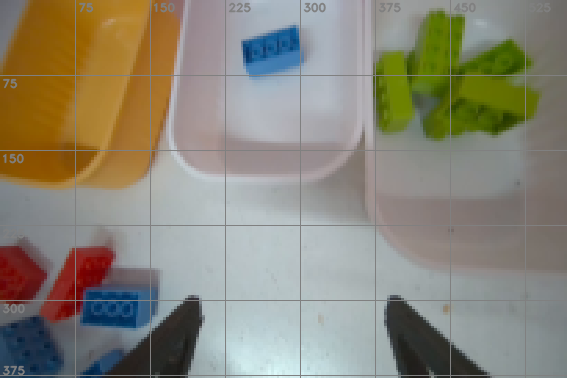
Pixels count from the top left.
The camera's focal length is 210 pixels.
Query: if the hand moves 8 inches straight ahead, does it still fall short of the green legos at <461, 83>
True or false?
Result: False
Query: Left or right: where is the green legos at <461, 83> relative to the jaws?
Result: right
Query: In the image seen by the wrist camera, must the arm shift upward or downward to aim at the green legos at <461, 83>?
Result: Head up to aim at the green legos at <461, 83>.
